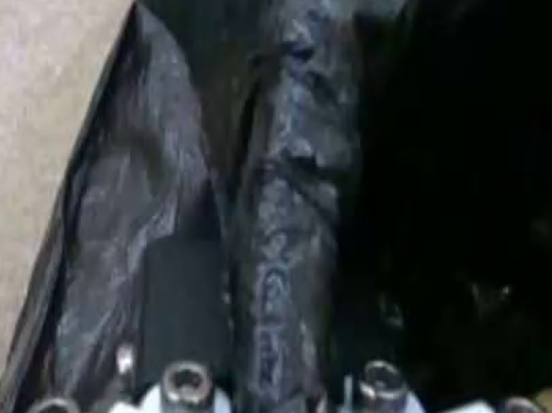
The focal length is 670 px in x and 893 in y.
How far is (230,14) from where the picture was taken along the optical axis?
0.438 feet

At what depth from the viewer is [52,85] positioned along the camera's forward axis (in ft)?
1.73

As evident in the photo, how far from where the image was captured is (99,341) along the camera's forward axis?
0.415ft

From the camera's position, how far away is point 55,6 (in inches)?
22.52

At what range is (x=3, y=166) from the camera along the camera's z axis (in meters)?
0.48

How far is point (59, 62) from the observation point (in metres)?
0.54

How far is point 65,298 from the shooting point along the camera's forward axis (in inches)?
5.34
